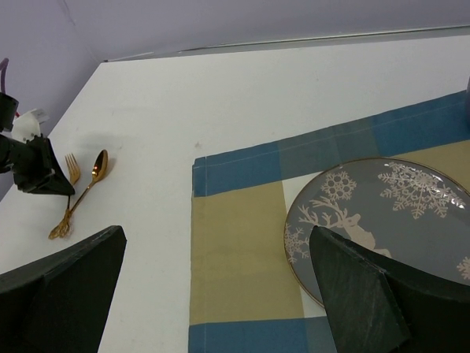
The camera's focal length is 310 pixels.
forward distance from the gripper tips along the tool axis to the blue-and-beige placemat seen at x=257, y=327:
3.4 cm
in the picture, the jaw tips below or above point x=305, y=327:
above
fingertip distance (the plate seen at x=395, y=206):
31.3 cm
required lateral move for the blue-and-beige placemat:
right
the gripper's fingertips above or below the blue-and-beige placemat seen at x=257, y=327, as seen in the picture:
above
